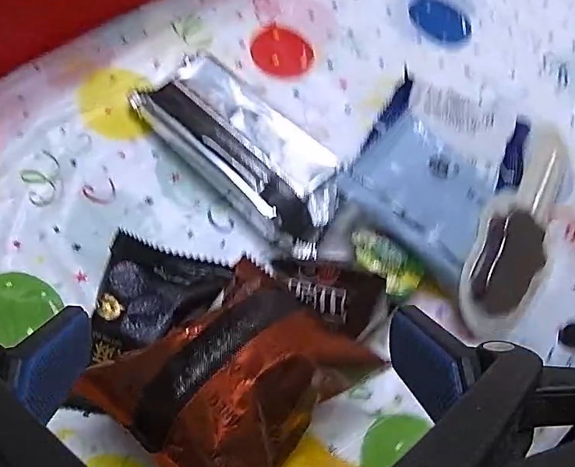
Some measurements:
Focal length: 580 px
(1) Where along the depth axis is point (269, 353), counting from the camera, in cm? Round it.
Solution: Estimated at 19 centimetres.
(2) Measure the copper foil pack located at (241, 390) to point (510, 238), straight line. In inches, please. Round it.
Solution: Straight line: 6 inches.
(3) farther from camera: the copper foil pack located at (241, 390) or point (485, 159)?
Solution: Farther: point (485, 159)
